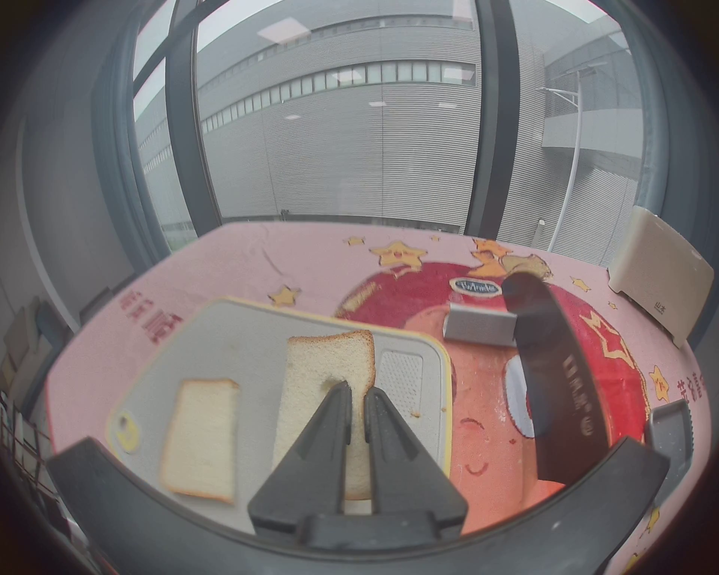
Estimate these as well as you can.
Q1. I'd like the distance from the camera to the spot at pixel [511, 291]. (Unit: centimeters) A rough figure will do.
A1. 14 cm

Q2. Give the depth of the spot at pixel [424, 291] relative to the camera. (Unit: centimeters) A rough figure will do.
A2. 21 cm

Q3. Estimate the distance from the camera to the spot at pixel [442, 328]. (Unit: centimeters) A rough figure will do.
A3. 17 cm

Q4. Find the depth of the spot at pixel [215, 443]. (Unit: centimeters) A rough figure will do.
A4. 8 cm

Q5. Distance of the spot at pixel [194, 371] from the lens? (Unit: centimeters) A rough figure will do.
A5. 13 cm

